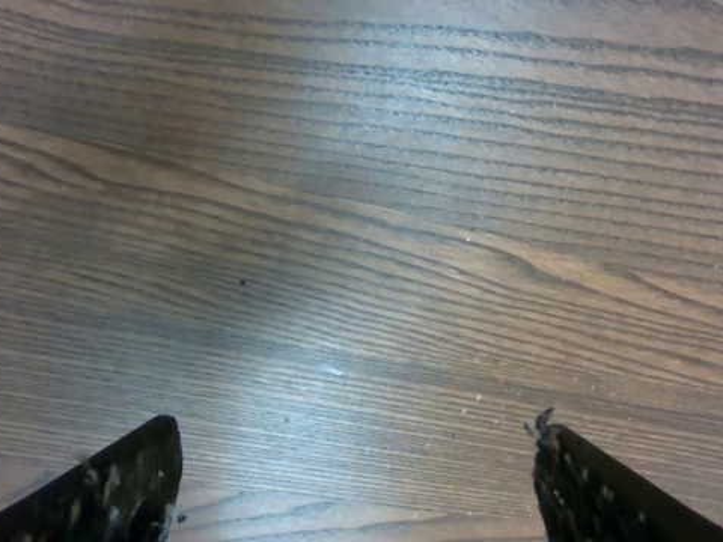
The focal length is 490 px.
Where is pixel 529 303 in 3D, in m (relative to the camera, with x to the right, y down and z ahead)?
(0.083, 0.016, 0.241)

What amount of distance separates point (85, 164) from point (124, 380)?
9.9 cm

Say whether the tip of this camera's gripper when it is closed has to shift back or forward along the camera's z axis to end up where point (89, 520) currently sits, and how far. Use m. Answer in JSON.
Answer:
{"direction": "back", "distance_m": 0.030}

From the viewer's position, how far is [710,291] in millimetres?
252

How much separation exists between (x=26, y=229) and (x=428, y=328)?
0.591 ft

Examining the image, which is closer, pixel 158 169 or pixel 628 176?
pixel 158 169

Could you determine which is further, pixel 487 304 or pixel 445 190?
pixel 487 304

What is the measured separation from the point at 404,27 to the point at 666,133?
12.9cm

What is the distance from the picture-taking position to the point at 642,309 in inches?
9.88

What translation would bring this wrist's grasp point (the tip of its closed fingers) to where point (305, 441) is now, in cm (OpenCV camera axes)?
(-2.9, 5.4, 15.7)

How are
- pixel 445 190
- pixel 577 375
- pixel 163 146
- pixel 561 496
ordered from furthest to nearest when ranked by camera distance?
pixel 577 375 > pixel 445 190 > pixel 163 146 > pixel 561 496

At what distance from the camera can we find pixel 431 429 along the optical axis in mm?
260

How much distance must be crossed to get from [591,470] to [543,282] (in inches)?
6.86

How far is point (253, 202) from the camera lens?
0.208m

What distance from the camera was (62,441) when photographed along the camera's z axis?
0.770 ft

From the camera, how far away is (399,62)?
0.643 ft

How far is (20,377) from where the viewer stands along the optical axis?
221 mm

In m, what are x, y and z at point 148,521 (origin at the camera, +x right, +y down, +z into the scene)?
(-0.037, 0.043, 0.084)

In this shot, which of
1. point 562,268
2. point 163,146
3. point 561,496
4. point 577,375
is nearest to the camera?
point 561,496

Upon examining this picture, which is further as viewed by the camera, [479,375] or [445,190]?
[479,375]

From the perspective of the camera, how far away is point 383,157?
0.208m

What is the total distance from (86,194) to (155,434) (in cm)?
14.8

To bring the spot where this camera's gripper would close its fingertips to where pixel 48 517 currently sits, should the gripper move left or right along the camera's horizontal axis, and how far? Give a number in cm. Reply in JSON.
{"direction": "left", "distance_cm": 3.7}

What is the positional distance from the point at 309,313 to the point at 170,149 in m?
0.092

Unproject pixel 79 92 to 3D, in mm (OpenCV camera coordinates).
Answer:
(-107, -68, 185)

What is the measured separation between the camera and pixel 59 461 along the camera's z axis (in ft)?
0.781

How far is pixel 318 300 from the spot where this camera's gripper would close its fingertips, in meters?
0.134
